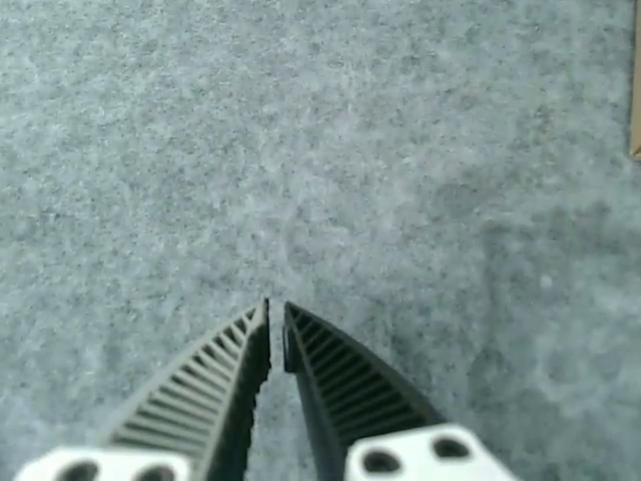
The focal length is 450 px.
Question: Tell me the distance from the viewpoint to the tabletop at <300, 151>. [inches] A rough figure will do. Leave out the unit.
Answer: 7

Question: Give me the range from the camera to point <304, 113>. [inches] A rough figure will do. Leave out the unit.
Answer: 8

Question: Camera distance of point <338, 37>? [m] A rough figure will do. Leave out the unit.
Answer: 0.20

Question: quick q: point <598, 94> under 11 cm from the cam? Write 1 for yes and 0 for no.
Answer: 0

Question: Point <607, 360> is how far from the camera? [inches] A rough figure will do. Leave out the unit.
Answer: 6

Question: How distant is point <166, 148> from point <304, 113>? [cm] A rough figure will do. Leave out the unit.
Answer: 6

